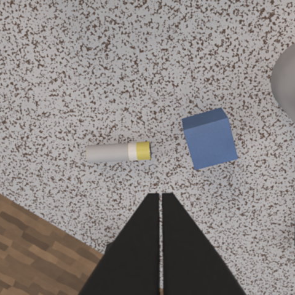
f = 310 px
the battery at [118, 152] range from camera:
236 millimetres
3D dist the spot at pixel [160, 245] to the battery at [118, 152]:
103 millimetres
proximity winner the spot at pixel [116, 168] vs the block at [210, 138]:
The block at [210, 138]
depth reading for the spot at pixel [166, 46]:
220 millimetres
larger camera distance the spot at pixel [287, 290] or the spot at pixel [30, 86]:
The spot at pixel [287, 290]
